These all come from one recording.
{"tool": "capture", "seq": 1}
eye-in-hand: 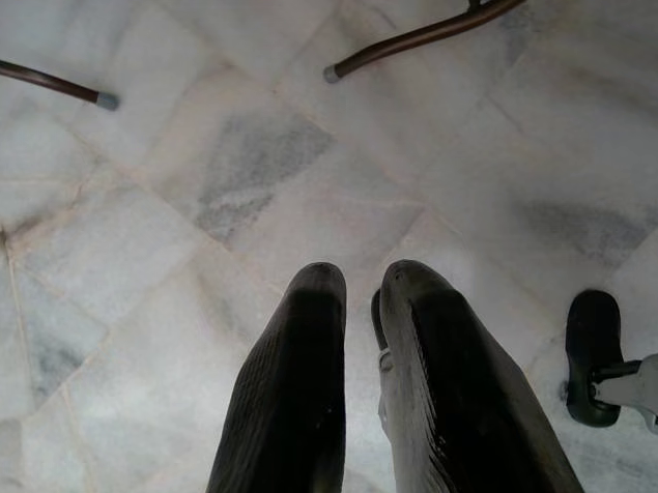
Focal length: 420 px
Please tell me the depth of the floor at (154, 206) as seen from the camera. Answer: ~0.723 metres.
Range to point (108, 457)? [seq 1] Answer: ~0.709 metres.
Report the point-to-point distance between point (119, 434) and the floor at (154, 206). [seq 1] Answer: ~0.392 metres.
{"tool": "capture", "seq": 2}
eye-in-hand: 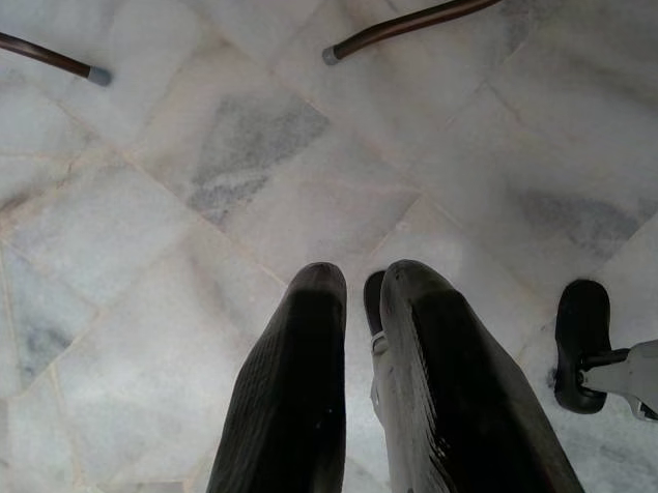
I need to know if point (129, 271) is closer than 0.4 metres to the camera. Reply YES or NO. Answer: NO.
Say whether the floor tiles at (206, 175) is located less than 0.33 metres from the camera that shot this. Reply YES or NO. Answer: NO.
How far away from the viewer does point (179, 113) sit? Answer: ~0.710 metres.
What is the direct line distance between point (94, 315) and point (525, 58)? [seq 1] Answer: ~0.839 metres.
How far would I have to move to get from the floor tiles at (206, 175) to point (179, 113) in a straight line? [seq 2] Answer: ~0.118 metres.
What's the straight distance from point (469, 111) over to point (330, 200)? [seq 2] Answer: ~0.265 metres.
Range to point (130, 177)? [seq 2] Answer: ~0.714 metres.
